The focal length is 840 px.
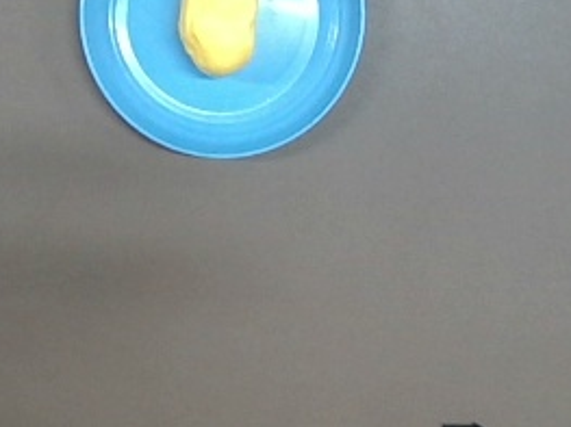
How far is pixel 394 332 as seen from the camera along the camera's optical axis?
640 millimetres

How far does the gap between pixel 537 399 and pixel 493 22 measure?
0.285m

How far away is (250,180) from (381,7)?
0.156 meters

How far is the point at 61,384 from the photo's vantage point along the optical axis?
0.632m

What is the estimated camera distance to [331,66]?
589 mm

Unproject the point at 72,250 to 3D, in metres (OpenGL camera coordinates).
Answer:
(-0.156, -0.026, -0.615)

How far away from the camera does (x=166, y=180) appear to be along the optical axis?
60.9 cm

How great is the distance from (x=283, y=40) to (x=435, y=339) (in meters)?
0.249

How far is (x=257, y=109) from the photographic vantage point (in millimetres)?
595

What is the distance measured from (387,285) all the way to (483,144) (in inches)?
4.92

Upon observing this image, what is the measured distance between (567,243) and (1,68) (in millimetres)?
433

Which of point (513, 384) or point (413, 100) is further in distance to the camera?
point (513, 384)

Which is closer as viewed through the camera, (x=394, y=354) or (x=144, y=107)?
(x=144, y=107)

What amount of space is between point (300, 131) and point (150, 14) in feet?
0.441

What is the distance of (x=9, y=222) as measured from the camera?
608 mm

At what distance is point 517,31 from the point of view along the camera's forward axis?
1.977ft

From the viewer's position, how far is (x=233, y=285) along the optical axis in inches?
24.66

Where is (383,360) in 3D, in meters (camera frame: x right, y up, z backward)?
(0.072, -0.109, -0.643)

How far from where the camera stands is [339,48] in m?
0.586

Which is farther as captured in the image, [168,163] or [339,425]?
[339,425]

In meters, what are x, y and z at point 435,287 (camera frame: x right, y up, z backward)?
(0.110, -0.053, -0.635)
